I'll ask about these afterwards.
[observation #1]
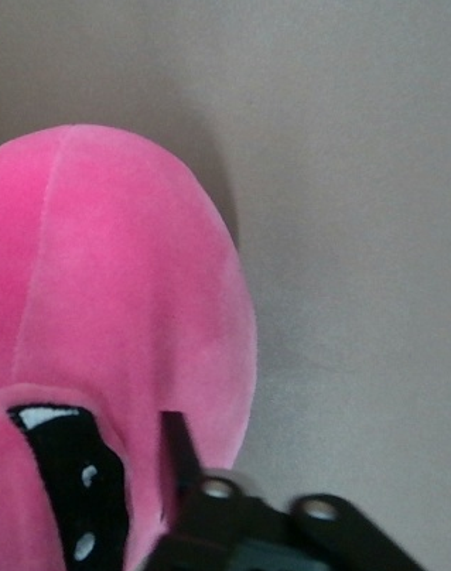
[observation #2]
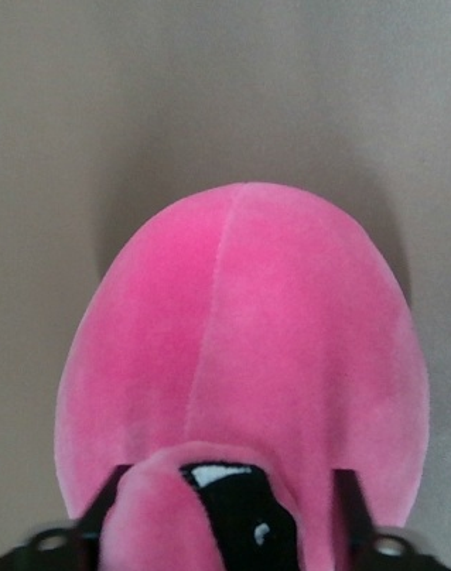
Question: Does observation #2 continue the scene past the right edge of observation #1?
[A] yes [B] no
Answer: [B]

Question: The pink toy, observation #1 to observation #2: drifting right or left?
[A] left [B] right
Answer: [B]

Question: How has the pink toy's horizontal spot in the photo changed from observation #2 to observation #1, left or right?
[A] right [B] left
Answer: [B]

